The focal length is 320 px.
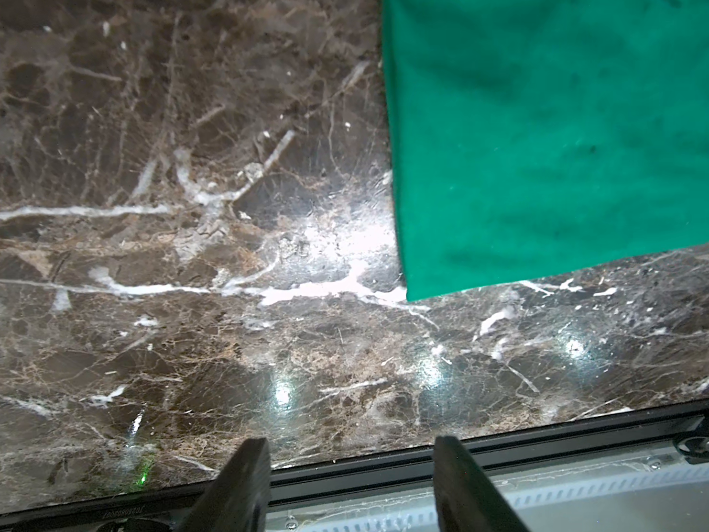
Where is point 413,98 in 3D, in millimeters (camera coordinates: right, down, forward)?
(25, -66, 136)

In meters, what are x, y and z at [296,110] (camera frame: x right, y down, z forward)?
(-0.025, -0.062, 0.138)

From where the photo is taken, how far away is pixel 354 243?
0.171m

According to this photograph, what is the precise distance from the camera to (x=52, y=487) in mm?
248

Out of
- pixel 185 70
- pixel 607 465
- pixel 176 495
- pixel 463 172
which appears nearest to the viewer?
pixel 185 70

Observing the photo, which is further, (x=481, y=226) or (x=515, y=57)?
(x=481, y=226)

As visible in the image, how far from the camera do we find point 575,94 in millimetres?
144

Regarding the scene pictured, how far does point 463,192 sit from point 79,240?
0.188 metres

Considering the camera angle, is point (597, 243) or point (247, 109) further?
point (597, 243)

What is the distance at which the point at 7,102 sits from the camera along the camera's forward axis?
12.5cm

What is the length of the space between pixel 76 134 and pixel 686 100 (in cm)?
26.6

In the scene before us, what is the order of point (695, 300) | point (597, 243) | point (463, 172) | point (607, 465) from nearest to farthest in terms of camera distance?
point (463, 172)
point (597, 243)
point (695, 300)
point (607, 465)

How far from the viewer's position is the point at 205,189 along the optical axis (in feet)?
0.489

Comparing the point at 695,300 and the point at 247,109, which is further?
the point at 695,300

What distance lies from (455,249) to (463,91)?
0.070m

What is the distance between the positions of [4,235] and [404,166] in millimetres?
191

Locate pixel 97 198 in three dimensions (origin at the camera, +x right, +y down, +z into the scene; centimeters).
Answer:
(-11.8, -2.9, 14.6)

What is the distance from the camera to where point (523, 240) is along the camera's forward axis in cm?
17.5

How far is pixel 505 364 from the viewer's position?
229 millimetres

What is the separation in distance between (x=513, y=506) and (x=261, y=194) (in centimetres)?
37.6

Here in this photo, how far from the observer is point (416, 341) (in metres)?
0.210

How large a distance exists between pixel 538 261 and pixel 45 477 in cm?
38.0

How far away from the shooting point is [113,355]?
190 mm
